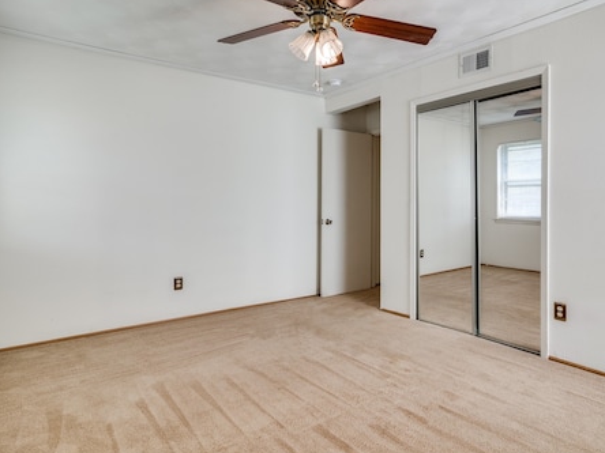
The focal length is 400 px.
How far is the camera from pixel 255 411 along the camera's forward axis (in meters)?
2.33

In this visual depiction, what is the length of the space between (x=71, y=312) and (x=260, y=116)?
2.57 meters

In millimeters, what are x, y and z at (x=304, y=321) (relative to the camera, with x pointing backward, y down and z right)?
(-3931, 905, 36)

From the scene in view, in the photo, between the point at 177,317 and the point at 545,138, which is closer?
the point at 545,138

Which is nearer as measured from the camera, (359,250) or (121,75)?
(121,75)

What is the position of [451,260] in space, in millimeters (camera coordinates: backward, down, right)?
(-3638, 314, 1389)

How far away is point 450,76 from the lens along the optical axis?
3.39 m

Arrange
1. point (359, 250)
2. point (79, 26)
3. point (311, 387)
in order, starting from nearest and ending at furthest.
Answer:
point (311, 387) → point (79, 26) → point (359, 250)

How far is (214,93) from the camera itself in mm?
4194

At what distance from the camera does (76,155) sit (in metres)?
3.59

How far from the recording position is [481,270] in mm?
3316

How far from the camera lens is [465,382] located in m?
2.52

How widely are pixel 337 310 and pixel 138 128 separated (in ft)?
8.61

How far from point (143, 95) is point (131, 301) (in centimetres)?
189

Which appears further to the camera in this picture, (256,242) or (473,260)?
(256,242)

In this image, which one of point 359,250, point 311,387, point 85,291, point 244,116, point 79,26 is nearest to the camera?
point 311,387

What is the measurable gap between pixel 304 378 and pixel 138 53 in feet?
10.0

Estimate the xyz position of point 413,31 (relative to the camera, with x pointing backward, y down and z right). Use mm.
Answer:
(-2189, -1107, 633)

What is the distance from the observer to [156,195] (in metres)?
3.96

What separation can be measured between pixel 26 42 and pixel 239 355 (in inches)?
116

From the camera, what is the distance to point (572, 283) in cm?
267

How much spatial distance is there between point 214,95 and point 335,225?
6.60ft

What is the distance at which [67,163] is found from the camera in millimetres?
3555
